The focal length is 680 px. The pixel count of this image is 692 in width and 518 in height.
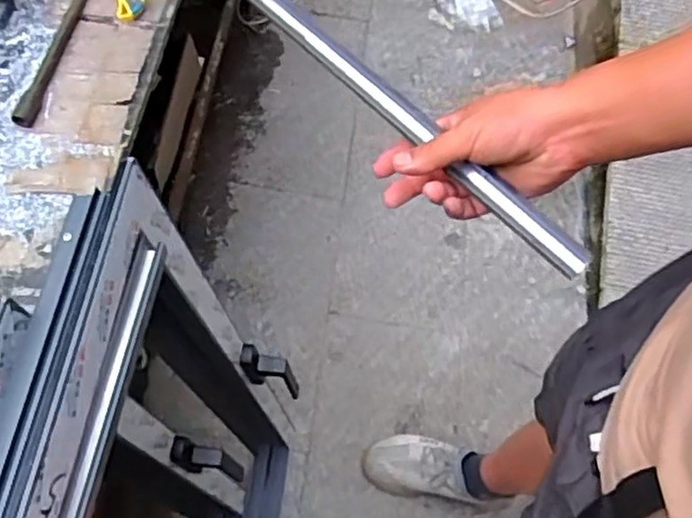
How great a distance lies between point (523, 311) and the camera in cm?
154.6

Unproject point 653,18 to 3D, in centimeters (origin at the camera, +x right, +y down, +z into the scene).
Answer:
(73.6, -58.1, 166.3)

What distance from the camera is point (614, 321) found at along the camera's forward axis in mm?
719

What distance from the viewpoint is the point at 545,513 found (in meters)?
0.67

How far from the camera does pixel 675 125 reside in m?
0.48

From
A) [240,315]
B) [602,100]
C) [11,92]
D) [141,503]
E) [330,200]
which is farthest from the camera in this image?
[330,200]

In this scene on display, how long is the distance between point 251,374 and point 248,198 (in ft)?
2.39

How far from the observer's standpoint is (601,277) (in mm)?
1540

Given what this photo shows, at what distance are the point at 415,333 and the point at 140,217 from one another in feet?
3.29

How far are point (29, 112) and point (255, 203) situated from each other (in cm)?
80.0

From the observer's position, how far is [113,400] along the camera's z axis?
1.738 ft

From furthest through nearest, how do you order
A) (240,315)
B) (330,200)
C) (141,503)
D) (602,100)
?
1. (330,200)
2. (240,315)
3. (141,503)
4. (602,100)

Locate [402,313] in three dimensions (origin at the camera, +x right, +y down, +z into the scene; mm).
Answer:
(122, 118, 1508)

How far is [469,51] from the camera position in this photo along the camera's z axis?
186.1cm

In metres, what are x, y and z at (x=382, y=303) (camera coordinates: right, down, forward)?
(0.078, 0.097, 1.517)

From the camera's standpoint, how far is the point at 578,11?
189.5 cm

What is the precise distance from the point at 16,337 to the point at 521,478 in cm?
93.2

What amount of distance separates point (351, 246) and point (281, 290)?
0.638 feet

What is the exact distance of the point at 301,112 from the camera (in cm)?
171.4

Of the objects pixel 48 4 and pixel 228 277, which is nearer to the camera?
pixel 48 4

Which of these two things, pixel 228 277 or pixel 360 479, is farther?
pixel 228 277

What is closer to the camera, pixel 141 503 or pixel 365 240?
pixel 141 503

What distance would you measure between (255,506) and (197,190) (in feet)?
2.40
